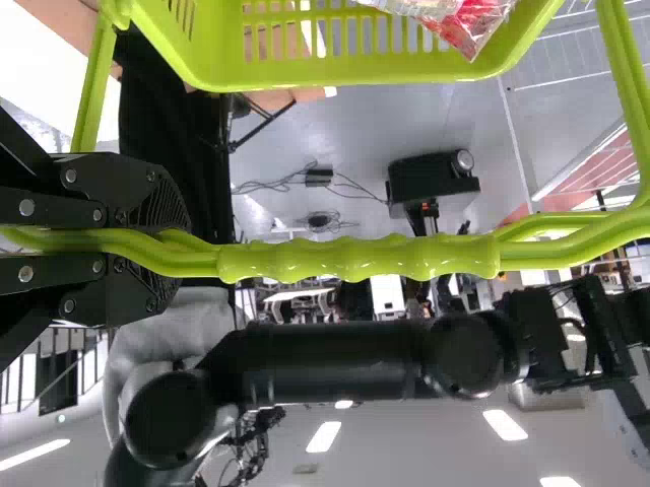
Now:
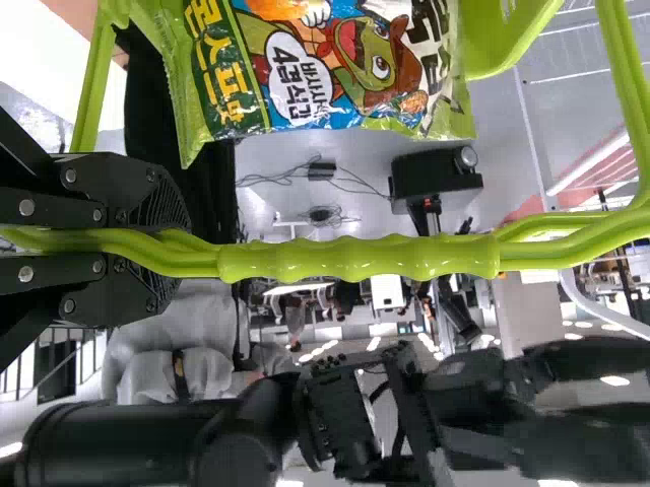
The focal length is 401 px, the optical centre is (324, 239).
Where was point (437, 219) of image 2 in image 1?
[434, 223]
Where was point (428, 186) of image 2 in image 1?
[425, 190]
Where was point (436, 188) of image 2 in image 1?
[433, 192]
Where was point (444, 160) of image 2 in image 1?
[441, 164]
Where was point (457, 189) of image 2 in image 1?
[454, 192]
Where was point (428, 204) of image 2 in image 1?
[425, 208]
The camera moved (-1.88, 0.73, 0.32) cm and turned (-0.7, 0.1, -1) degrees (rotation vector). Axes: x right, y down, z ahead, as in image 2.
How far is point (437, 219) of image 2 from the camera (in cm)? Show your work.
In image 1: (434, 223)
Lens distortion: small
Corrected for the turn = (434, 223) rotated by (0.7, -0.1, 1) degrees = (434, 220)
Parallax in x = 434 − 437 = -3 px, too small to triangulate
Depth ≈ 285.5 cm
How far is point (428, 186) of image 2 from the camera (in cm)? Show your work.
In image 1: (425, 190)
Lens distortion: small
Corrected for the turn = (425, 190) rotated by (0.7, -0.1, 1) degrees = (425, 187)
Parallax in x = 425 − 428 = -3 px, too small to triangulate
Depth ≈ 268.4 cm
